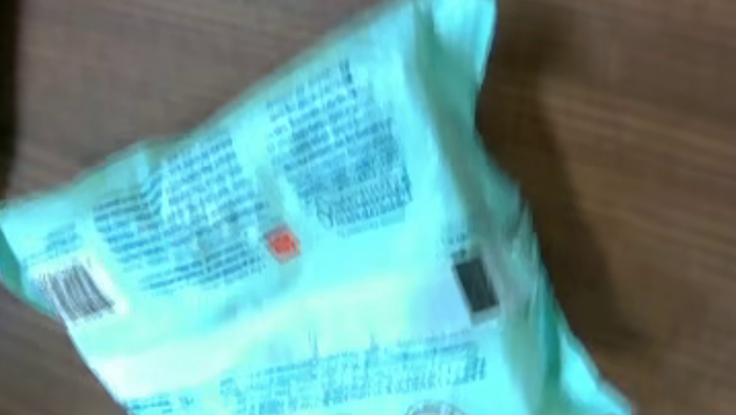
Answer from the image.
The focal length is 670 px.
[request] camera distance: the surface at 194,290 less than the surface at 496,278?
[reply] No
[request] I'm wondering how far the surface at 118,266 is from the surface at 496,278. In inches, please.
[reply] Approximately 3 inches
[request] How far away does the surface at 630,358 sit from the point where this was shot, in inches?
[reply] Approximately 5 inches
[request] The surface at 603,169 is less than 9 inches from camera, true?
[reply] Yes
